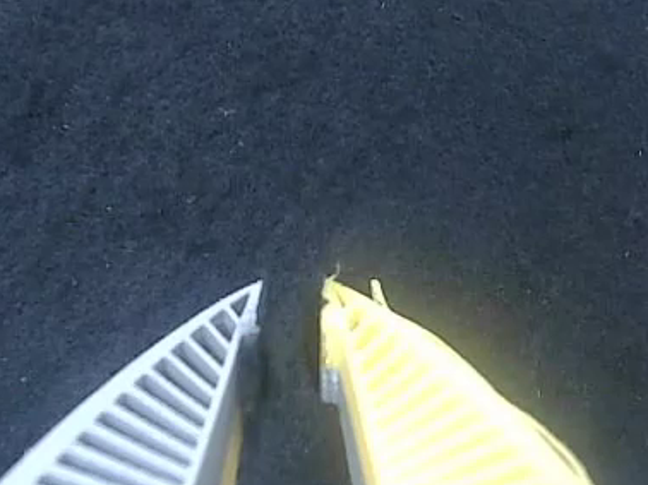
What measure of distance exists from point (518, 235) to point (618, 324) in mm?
33

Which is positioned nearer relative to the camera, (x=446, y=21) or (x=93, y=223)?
(x=93, y=223)

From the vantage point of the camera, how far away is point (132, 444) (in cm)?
10.3

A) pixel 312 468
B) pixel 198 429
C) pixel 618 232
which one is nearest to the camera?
pixel 198 429

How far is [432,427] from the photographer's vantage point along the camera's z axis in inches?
4.05

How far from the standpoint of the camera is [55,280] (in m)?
0.176

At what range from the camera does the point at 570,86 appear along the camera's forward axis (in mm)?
226

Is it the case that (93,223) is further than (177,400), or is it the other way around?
(93,223)

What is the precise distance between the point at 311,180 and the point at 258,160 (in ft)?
0.047

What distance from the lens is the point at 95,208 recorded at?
0.185 meters

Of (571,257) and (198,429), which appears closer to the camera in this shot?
(198,429)

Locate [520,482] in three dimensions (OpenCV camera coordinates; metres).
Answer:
(0.022, 0.027, 0.090)

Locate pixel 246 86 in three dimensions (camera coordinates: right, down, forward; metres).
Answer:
(-0.021, -0.042, 0.207)

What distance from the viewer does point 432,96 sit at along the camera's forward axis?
8.49 inches

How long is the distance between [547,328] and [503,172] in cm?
4.4

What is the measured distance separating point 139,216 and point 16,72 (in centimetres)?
5.1

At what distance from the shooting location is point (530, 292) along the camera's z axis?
194 mm

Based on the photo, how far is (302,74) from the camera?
0.211 meters

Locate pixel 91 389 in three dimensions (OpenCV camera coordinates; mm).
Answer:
(-48, 30, 167)

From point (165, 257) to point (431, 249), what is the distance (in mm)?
64

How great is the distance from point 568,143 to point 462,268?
0.054 m

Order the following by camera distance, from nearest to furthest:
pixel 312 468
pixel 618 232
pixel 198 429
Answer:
1. pixel 198 429
2. pixel 312 468
3. pixel 618 232

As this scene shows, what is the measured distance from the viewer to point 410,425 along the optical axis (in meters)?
0.105
